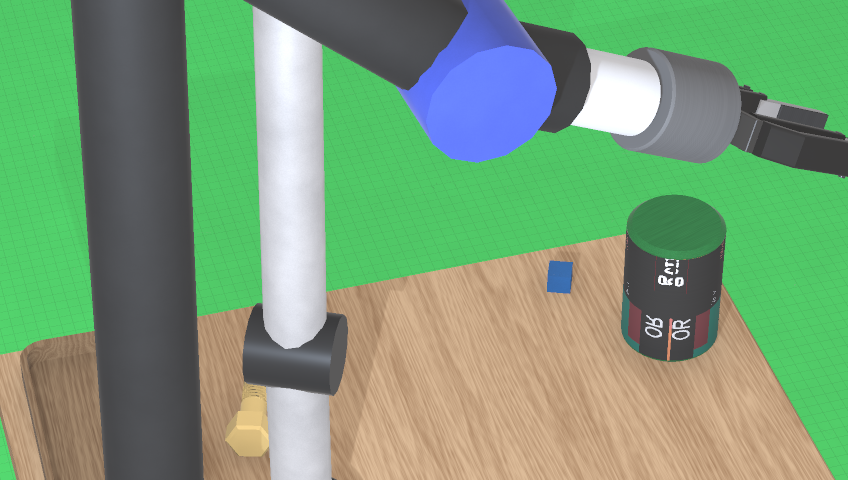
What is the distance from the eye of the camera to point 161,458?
1676mm

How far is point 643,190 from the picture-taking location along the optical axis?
3456 millimetres

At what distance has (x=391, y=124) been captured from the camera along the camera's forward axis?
11.679 feet

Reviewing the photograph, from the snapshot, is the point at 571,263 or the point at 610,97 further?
the point at 571,263

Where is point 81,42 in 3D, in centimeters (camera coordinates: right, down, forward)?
(-18.3, -10.5, 149.7)

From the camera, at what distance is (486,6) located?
1565mm

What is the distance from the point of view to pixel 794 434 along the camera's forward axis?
2066 millimetres

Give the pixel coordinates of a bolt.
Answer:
(250, 424)

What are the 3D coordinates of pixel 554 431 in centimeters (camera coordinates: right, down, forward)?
(9.6, 14.1, 206.9)

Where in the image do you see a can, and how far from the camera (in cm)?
[672, 277], 206.8 cm

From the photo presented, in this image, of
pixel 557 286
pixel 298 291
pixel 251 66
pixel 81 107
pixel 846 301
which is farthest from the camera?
pixel 251 66

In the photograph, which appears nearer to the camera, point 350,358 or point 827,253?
point 350,358

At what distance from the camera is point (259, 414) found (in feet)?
6.69

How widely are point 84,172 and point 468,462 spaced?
56.4 centimetres

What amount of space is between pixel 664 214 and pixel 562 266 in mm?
128

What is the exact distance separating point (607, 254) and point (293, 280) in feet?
1.55

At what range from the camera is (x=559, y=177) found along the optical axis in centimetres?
347.6

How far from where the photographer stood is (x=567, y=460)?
204.6 centimetres

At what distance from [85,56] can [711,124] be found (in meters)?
0.39
